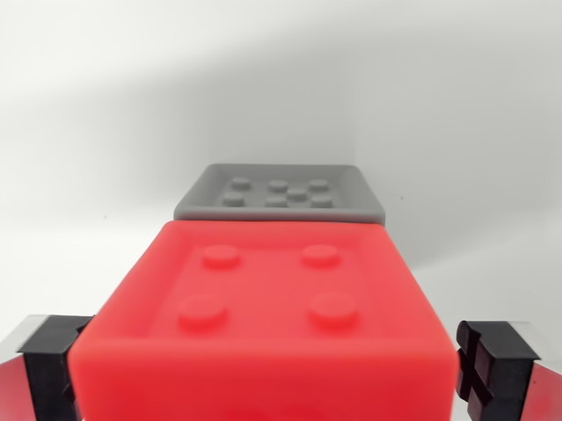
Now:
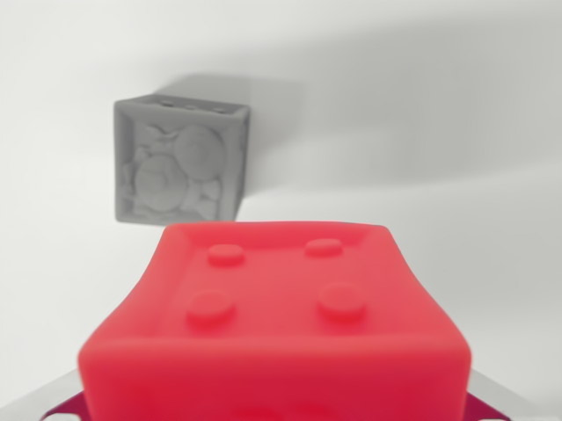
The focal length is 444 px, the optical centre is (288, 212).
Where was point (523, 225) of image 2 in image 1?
out of view
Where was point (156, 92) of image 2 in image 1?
[219, 161]
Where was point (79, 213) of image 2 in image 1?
hidden
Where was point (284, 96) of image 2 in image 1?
[408, 148]
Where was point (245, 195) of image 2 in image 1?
hidden
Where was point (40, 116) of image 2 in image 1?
[53, 210]
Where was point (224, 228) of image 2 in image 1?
moved
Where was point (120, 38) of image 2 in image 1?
[160, 88]
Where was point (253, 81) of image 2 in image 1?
[361, 131]
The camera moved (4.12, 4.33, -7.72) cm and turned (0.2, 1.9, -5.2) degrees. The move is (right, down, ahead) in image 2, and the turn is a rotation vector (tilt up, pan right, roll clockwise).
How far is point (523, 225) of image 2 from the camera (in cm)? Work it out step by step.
Same point in image 1: out of view, so can't triangulate
Depth by eye ≈ 25.6 cm
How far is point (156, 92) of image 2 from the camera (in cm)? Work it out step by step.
Same point in image 1: (219, 161)
Lens distortion: small
Corrected for the turn = (219, 161) rotated by (-0.2, -1.9, 5.2) degrees = (209, 156)
Disparity in y = 156 − 92 = 64 px
Pixels from centre = 156 − 212 = -56 px
Depth = (focal length × move down − pixels from centre × move ahead) ÷ disparity = (444 × 4.33 − (-56) × (-7.72)) ÷ 64 = (1922.52 − 432.32) ÷ 64 = 1490.2 ÷ 64 = 23.3 cm
